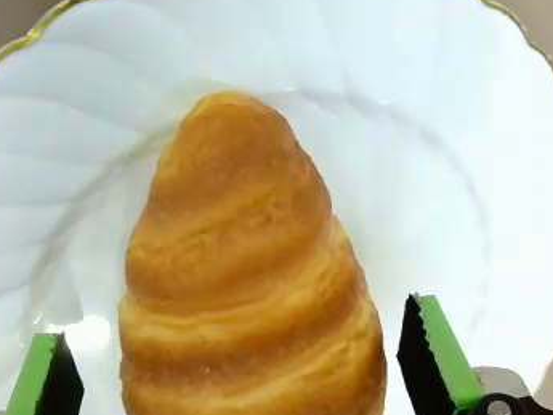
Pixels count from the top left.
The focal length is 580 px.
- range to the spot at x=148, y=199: 0.13 m
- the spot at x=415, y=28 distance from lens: 0.14 m
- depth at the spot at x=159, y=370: 0.13 m
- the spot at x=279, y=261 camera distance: 0.13 m
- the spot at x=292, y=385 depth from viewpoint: 0.13 m
